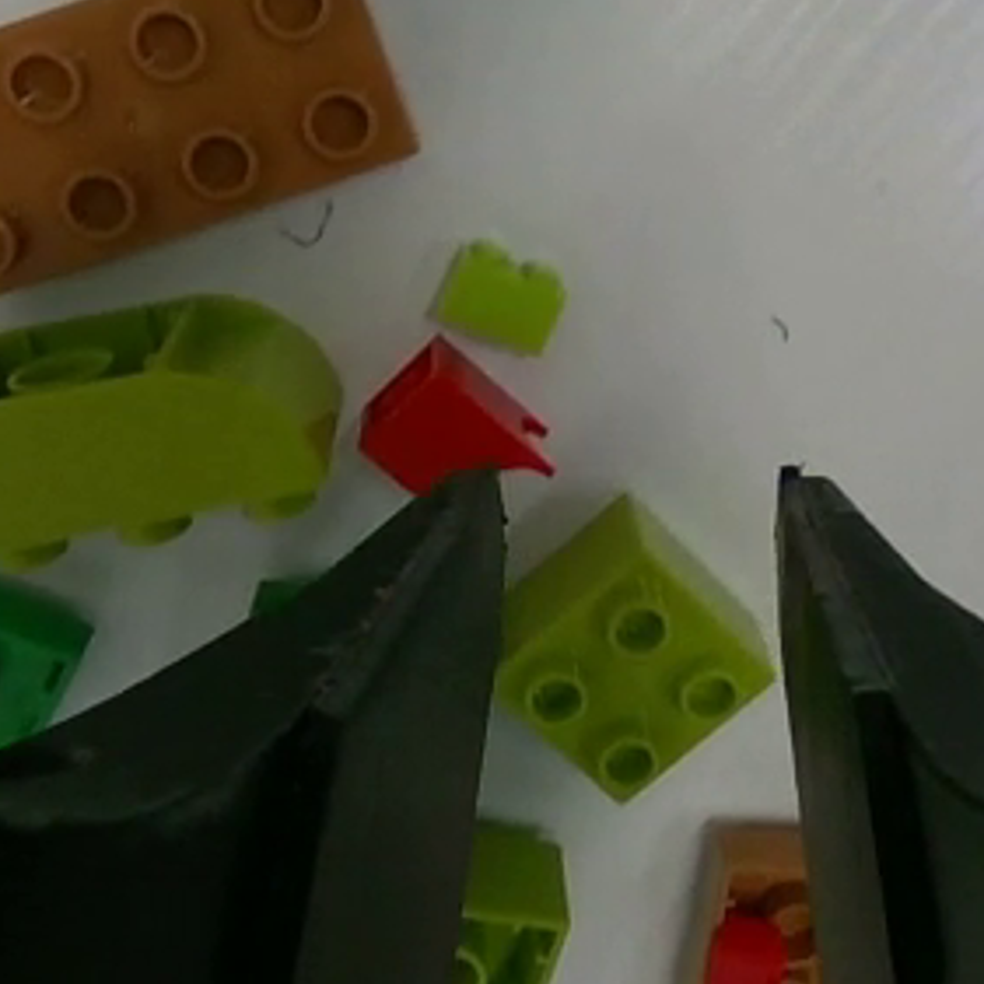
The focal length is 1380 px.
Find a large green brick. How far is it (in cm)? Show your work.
Pixel: (632, 653)
Opposite edges: (535, 567), (706, 738)
Apparent size = √((706 − 535)² + (738 − 567)²) = 242 px
Actual size ≈ 3.6 cm
Depth = focal length × actual size ÷ apparent size = 1380 × 3.6 ÷ 242 = 20.5 cm
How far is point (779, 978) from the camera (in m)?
0.225
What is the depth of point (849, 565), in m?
0.111
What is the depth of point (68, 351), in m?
0.183
